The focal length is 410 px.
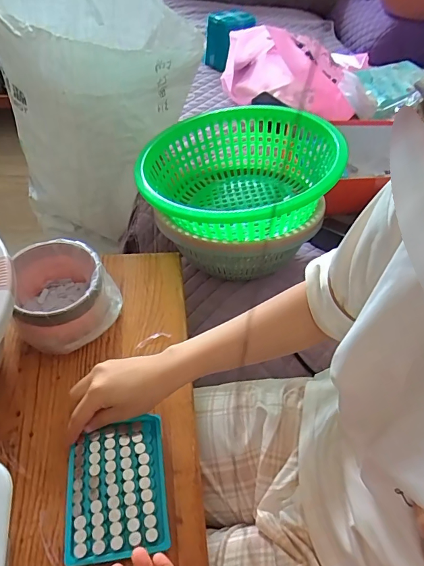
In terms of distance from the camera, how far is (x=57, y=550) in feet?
1.285

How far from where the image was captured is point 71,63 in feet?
2.250

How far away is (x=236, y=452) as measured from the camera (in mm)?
488

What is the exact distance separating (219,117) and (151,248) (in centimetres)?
28.5

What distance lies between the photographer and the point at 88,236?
3.519ft

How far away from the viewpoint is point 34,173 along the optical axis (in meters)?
0.928

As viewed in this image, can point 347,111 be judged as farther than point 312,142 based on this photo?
Yes

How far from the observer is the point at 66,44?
2.158 feet

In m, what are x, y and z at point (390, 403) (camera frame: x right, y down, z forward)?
(0.142, 0.096, 0.328)

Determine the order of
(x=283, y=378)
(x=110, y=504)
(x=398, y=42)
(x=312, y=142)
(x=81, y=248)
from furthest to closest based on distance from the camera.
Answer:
(x=398, y=42)
(x=312, y=142)
(x=283, y=378)
(x=81, y=248)
(x=110, y=504)

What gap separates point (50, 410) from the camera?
47.6 centimetres

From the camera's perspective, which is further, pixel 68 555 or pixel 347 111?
pixel 347 111

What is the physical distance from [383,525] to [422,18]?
4.714 feet

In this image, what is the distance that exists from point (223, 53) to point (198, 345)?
1.003m

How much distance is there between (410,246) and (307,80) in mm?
941

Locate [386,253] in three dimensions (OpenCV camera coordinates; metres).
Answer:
(0.139, -0.023, 0.328)

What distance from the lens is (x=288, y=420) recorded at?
1.662 ft

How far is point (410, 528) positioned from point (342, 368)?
14.1 centimetres

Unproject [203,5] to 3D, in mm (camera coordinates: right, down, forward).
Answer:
(-30, -995, 1478)

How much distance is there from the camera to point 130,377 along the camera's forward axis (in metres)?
0.420

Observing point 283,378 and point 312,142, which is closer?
point 283,378

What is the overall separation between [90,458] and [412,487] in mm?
302

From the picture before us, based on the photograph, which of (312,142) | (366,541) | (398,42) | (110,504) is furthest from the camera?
(398,42)
